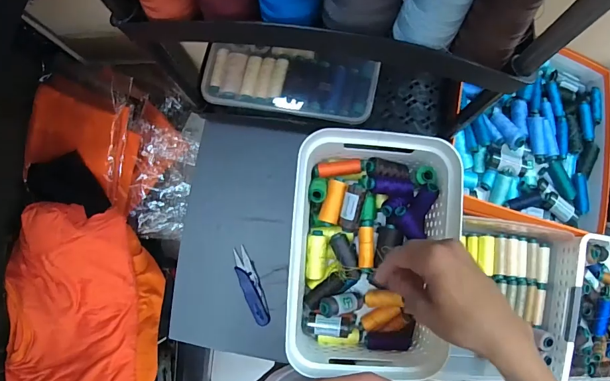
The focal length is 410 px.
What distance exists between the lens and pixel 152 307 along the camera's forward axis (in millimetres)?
709

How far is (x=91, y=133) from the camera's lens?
0.599m

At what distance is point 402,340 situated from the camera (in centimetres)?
47.0

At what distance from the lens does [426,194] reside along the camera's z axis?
1.499 feet

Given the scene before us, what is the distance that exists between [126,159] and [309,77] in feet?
1.180

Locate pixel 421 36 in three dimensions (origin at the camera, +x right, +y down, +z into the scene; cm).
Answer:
(7.7, -10.8, 25.9)

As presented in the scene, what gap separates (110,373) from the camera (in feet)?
2.027

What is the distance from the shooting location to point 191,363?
1.200 meters

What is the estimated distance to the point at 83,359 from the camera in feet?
2.034

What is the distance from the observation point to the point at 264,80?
1.501 feet

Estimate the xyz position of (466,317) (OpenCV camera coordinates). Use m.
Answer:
(0.129, 0.098, 0.296)

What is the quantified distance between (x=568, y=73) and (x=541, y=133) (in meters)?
0.126

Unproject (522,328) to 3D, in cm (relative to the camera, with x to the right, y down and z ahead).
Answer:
(18.1, 10.9, 29.0)

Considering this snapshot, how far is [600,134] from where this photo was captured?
18.48 inches
